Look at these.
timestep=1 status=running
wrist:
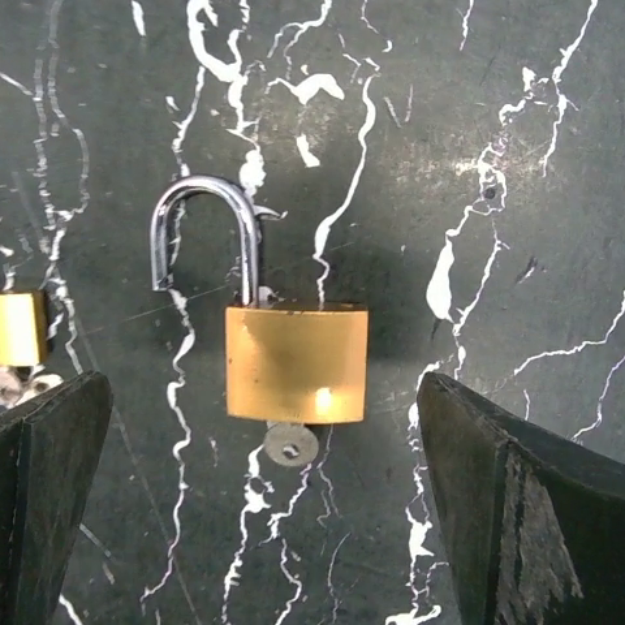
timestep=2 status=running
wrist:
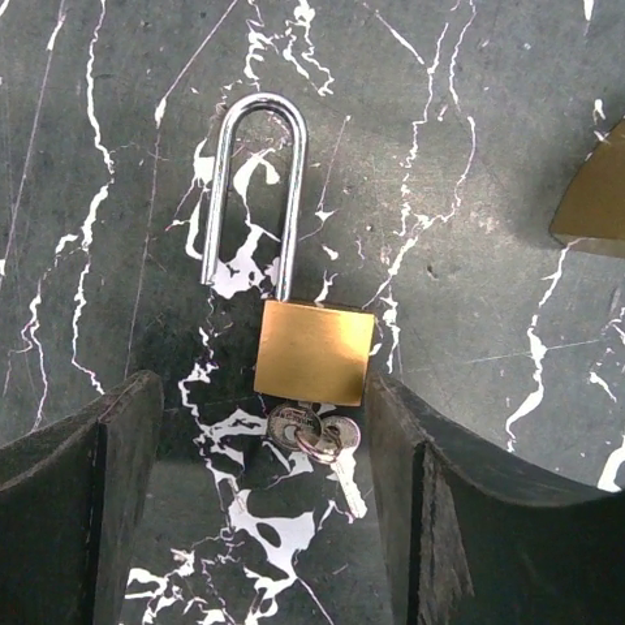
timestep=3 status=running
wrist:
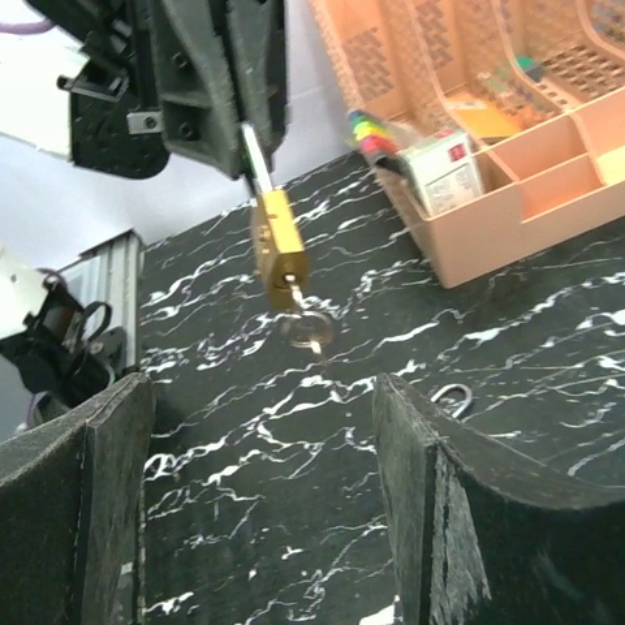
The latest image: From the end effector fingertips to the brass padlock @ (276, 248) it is four centimetres.
